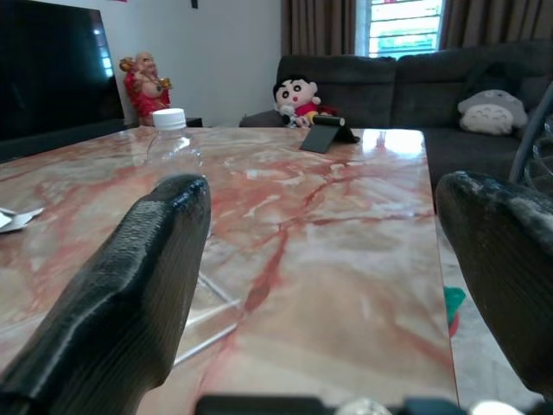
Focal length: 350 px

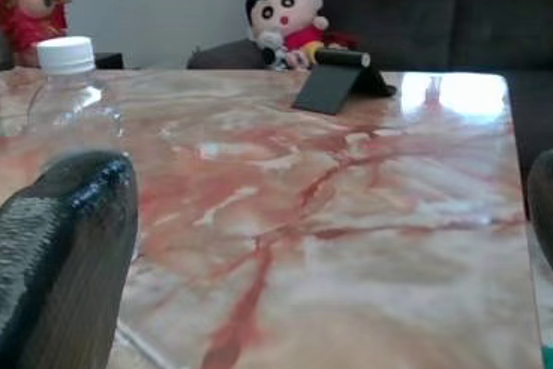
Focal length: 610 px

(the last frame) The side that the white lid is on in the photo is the left.
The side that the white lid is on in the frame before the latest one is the left.
